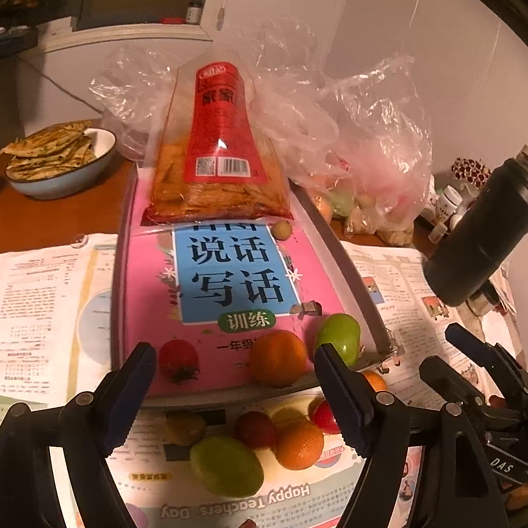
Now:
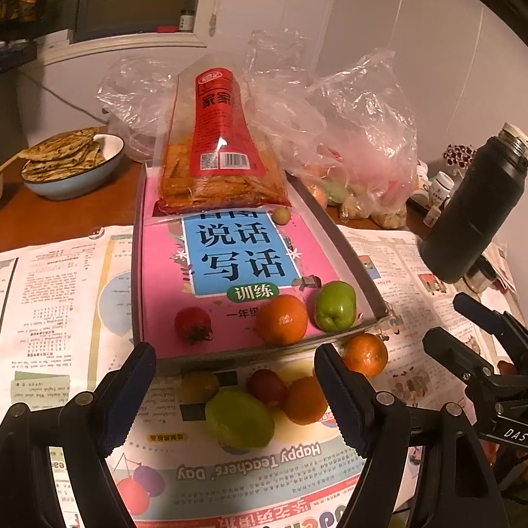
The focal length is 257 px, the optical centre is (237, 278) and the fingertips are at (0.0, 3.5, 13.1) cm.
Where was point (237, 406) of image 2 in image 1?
[225, 450]
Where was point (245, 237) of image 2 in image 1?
[241, 254]
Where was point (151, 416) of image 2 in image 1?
[133, 454]
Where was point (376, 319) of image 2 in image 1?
[378, 354]
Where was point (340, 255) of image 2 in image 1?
[343, 277]
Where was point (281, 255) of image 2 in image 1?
[280, 277]
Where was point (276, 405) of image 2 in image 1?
[266, 449]
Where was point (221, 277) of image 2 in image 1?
[212, 302]
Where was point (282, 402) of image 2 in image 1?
[273, 446]
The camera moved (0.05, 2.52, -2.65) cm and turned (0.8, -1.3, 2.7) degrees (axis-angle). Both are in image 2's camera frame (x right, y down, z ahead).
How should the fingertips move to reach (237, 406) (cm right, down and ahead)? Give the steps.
Same point in image 1: (225, 450)
Lens distortion: too large to triangulate
Depth by eye ≈ 15.2 cm
Right of the camera ≈ 0.0 cm
Down from the camera ≈ 8.3 cm
Offset = (right, down, depth) - fingertips = (0.0, 8.3, 15.2) - (0.0, 3.5, 13.1) = (0.0, 4.8, 2.1) cm
Would the fingertips close on that exact spot? no
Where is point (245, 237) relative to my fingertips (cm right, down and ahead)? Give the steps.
Same point in image 1: (241, 254)
Lens distortion: small
With the camera's turn undone = (241, 254) rotated by (-0.8, 1.3, -2.7) degrees = (246, 257)
Shift in y = 257 - 237 = 20 px
Pixels from centre = 257 - 278 = -21 px
Depth = (focal length × move down - pixels from centre × move ahead) / shift = (257 × 2.52 - (-21) × (-2.65)) / 20 = (647.64 - 55.65) / 20 = 591.99 / 20 = 29.6 cm
Right of the camera = (x - centre x) × depth / focal length = (245 - 237) × 29.6 / 257 = 0.9 cm
Down from the camera = (y - centre y) × depth / focal length = (237 - 278) × 29.6 / 257 = -4.7 cm
Offset = (right, down, depth) - fingertips = (0.9, -4.7, 29.6) - (0.0, 3.5, 13.1) = (0.9, -8.2, 16.5) cm
Would the fingertips close on that exact spot? no
